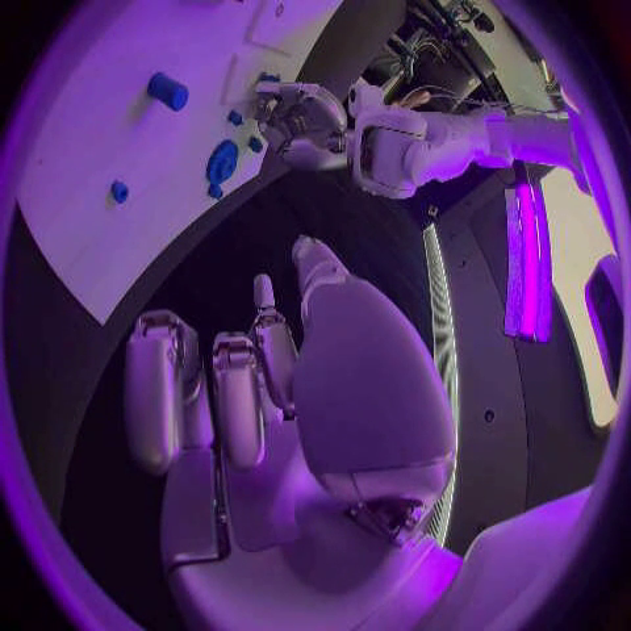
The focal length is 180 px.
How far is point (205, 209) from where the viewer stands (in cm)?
26.5

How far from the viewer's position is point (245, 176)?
0.322 metres

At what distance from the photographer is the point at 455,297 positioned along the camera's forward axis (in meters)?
1.452

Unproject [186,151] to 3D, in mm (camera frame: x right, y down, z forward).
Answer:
(-147, -156, 144)

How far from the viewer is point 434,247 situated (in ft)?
6.442

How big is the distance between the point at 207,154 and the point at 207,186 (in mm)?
54

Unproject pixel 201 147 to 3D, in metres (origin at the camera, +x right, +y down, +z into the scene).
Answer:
(-0.140, -0.174, 0.163)

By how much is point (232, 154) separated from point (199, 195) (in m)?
0.073

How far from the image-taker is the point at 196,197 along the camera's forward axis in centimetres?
22.0

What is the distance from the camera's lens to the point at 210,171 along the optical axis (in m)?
0.202

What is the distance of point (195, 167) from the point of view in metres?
0.176

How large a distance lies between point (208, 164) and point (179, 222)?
0.084 m

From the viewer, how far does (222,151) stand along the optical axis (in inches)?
7.61

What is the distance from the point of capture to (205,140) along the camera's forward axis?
0.160 m

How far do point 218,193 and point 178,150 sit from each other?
115mm

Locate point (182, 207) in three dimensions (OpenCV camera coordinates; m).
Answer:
(-0.189, -0.128, 0.201)
